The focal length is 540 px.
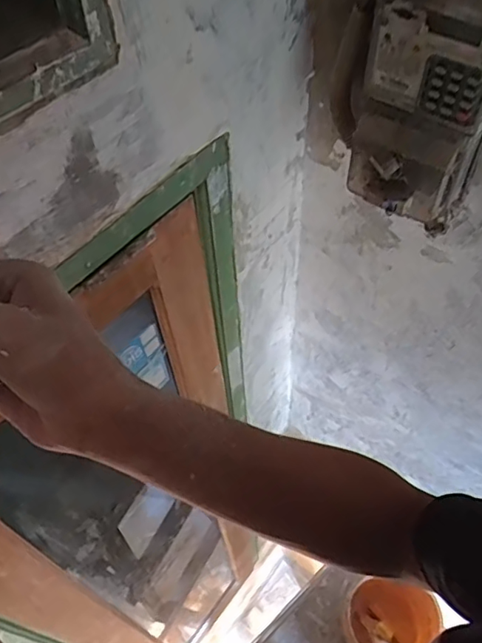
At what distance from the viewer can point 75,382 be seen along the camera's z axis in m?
0.254

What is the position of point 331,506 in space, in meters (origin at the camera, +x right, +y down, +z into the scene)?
(0.062, 0.126, 0.359)

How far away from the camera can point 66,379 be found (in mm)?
252

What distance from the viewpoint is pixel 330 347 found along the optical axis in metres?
0.908

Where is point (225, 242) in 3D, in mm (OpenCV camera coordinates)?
(-16, -87, 610)

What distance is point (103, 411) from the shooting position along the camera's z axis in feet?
0.865

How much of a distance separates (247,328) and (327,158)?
258 mm

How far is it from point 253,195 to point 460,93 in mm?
235

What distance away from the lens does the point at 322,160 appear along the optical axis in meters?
0.646

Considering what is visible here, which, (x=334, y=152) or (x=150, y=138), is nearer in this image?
(x=150, y=138)

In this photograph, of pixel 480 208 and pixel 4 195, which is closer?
pixel 4 195

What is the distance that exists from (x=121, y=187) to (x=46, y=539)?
428 millimetres

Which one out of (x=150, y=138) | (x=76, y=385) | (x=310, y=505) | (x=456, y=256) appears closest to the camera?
(x=76, y=385)

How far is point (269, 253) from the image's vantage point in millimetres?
712

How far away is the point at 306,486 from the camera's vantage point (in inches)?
13.90

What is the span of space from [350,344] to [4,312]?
67.8 centimetres

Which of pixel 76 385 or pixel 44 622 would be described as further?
pixel 44 622

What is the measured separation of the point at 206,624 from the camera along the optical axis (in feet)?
5.187

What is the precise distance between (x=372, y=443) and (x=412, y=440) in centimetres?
10.6

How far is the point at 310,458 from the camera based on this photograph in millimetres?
359

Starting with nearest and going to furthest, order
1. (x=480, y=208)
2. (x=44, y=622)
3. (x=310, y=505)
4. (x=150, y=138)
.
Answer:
1. (x=310, y=505)
2. (x=150, y=138)
3. (x=480, y=208)
4. (x=44, y=622)

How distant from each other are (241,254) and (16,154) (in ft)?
1.096

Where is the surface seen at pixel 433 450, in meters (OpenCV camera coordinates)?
(0.334, 0.224, 0.913)
